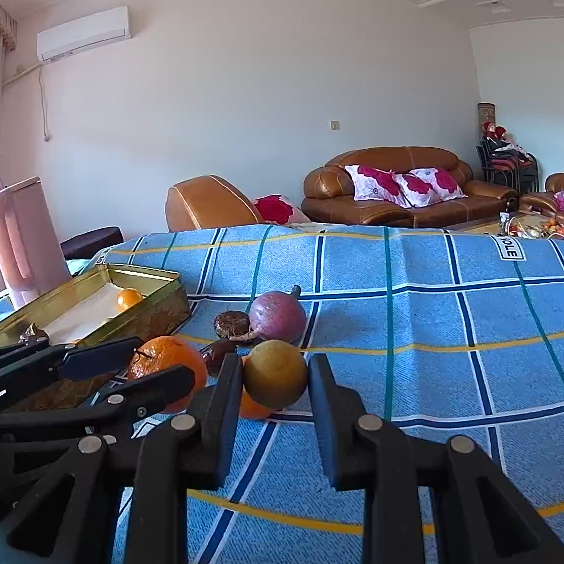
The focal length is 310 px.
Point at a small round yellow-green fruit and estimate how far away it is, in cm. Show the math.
Pixel: (275, 374)
Endpoints: (260, 405), (289, 344)
Size in the image = √((289 - 260)² + (405 - 344)²) = 68 px
Real size ≈ 2.6 cm
Distance = focal length × real size / size in the image = 310 × 2.6 / 68 = 11.9 cm
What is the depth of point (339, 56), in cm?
236.2
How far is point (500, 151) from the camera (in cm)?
267.0
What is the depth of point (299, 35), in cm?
217.6
